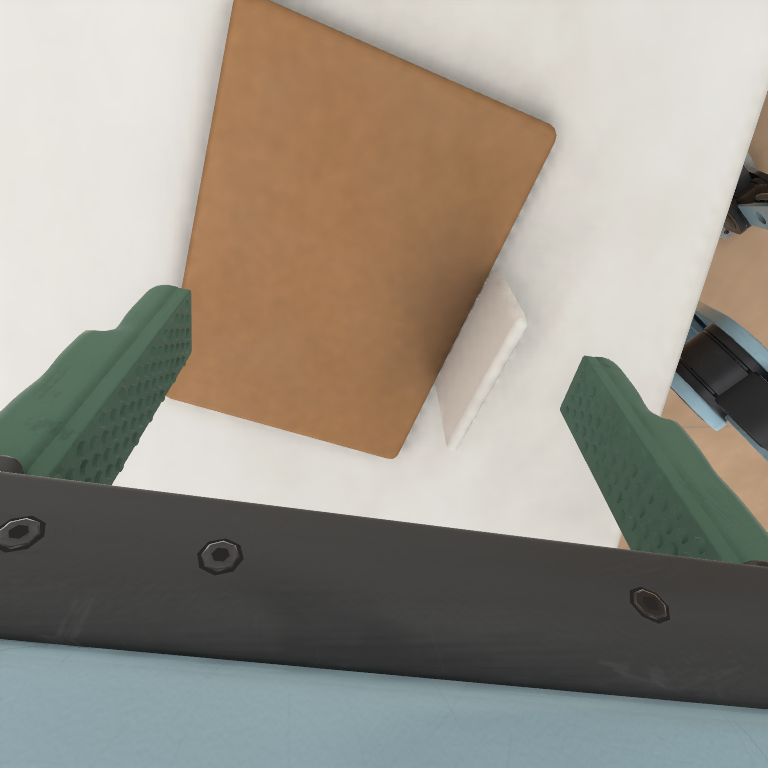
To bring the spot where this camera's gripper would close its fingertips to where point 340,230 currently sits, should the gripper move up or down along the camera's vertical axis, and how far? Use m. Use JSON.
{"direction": "up", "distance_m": 0.042}

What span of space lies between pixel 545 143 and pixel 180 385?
0.505 ft

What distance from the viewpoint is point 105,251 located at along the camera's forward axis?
18.4 cm

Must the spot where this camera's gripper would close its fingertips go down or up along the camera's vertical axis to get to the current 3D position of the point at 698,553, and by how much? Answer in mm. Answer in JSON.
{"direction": "down", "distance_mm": 40}

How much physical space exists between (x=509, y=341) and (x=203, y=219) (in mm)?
105

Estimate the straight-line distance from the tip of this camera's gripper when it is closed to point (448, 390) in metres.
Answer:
0.040

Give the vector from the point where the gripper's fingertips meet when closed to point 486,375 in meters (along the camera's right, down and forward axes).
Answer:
(0.029, 0.006, 0.004)

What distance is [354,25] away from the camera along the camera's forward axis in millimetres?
150

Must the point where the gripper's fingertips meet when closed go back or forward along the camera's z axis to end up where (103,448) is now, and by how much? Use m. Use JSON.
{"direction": "back", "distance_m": 0.054}

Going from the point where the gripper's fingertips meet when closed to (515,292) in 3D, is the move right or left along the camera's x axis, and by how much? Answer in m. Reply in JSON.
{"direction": "right", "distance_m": 0.047}

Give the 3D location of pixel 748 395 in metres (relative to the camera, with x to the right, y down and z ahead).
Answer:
(0.357, 0.011, 0.519)

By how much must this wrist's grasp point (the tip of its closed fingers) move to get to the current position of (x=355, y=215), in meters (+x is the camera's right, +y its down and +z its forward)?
(-0.011, -0.046, 0.019)

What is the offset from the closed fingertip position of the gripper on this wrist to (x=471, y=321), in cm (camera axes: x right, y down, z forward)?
(2.9, -1.3, 3.0)

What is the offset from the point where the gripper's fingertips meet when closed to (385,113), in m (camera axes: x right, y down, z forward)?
(-0.001, -0.070, 0.003)

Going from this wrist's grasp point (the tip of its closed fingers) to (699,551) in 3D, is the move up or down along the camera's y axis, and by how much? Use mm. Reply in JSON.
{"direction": "down", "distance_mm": 39}

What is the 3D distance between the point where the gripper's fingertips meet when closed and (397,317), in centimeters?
4.1

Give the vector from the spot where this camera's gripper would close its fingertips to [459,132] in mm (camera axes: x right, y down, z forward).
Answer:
(21, -66, 6)

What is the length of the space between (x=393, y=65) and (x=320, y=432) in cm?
13.3

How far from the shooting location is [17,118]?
0.530 feet

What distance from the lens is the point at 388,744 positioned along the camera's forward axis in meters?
0.045
